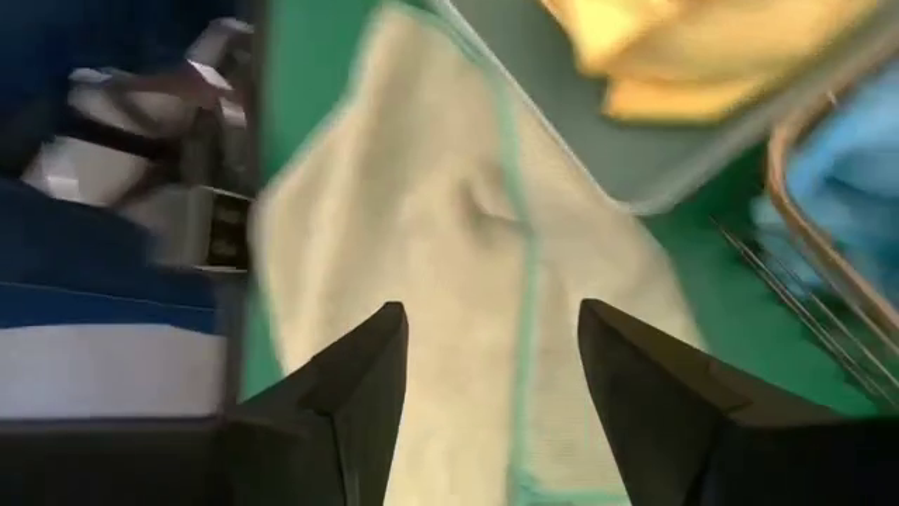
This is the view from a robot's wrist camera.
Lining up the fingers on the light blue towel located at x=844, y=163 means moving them 12.1 cm to the right and 3.1 cm up.
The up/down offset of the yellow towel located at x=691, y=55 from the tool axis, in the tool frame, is 6.7 cm up.
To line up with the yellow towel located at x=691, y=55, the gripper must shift right.
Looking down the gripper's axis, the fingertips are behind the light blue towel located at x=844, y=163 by 5.4 cm.
